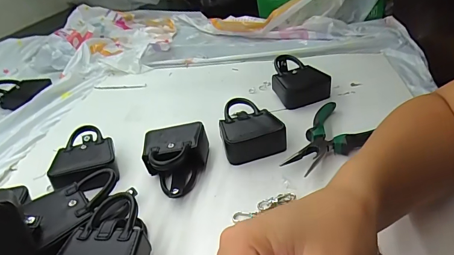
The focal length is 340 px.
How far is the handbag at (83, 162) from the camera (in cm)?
43.9
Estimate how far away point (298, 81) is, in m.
0.52
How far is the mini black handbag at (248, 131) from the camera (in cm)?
45.5
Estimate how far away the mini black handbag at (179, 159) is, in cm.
41.2
